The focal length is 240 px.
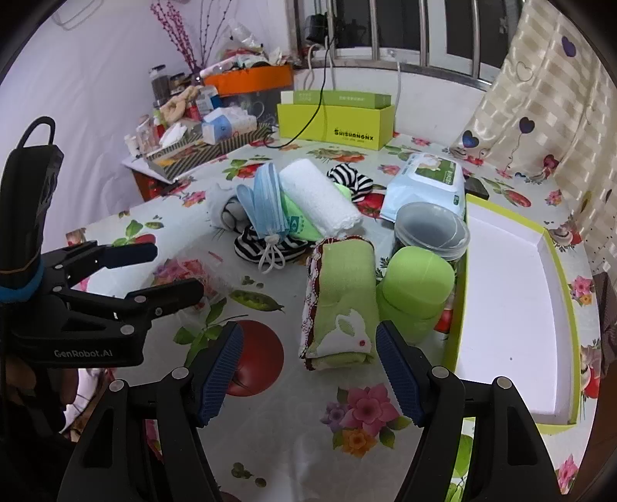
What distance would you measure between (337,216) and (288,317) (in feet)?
0.334

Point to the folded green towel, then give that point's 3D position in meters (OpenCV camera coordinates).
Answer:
(341, 305), at (0.023, 0.029, 0.159)

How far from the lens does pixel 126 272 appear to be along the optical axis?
250 millimetres

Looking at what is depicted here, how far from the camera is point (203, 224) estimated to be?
30.8 cm

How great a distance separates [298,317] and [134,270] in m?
0.228

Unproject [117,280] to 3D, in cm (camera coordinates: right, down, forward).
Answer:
(-25.2, 2.4, 24.0)

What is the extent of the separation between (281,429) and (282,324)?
0.087 metres

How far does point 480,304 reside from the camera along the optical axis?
18.5 cm

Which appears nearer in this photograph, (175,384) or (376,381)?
(175,384)

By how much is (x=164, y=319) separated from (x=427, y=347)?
24.3 cm

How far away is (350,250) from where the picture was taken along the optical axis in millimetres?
197

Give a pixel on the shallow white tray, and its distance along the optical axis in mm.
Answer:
[509,309], 174 mm

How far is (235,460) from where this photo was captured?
0.114m

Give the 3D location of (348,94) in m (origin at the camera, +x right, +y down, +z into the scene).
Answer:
(0.087, -0.358, 0.409)

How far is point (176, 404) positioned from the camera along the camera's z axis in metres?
0.056

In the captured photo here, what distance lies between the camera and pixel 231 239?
278mm

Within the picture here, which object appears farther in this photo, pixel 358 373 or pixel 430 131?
pixel 430 131

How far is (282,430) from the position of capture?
0.433 ft

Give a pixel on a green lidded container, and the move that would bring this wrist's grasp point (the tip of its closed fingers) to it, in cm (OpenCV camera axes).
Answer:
(415, 288), offset (6.7, -2.0, 1.0)

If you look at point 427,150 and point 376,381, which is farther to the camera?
point 427,150
